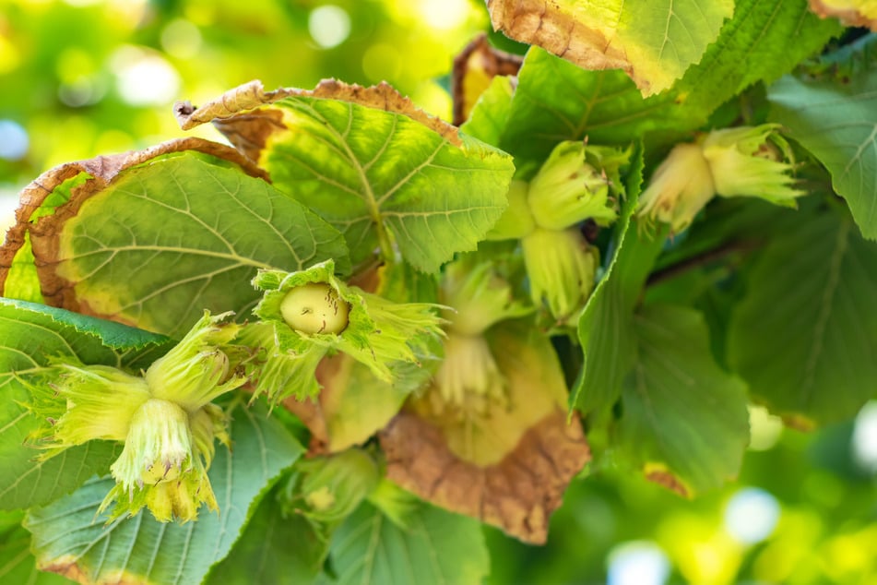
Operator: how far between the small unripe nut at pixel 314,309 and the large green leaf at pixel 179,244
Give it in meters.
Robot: 0.054
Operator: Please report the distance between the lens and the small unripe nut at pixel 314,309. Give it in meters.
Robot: 0.322
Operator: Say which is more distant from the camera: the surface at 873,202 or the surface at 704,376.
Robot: surface at 704,376
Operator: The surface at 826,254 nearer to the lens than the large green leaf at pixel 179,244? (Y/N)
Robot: N
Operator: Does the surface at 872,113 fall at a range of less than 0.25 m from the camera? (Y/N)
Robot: N
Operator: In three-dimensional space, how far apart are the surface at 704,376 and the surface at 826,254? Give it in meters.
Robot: 0.098
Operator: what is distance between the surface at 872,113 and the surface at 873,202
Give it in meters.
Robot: 0.026
